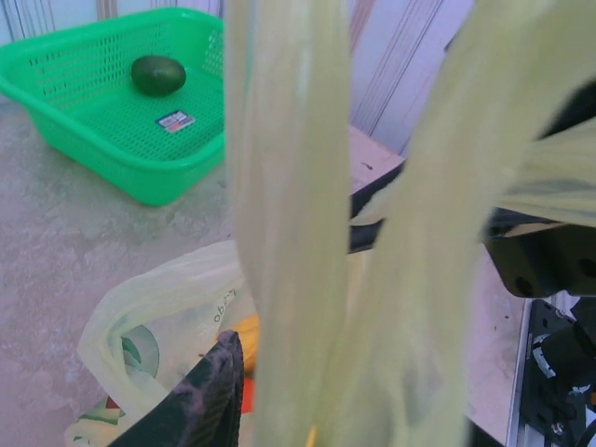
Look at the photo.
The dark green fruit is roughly 8cm across.
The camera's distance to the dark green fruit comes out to 54cm.
